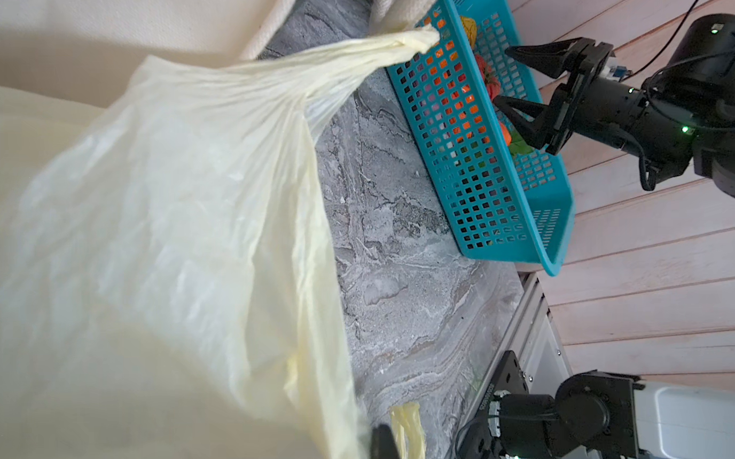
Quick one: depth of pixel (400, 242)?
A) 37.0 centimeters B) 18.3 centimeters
A
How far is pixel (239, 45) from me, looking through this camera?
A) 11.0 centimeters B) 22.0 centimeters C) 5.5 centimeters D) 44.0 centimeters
A
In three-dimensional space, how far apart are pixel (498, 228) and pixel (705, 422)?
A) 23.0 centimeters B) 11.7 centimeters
A
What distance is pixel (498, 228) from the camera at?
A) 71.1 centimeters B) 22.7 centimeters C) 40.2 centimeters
C
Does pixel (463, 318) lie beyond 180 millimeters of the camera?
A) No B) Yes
B
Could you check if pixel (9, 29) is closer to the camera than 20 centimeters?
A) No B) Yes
B
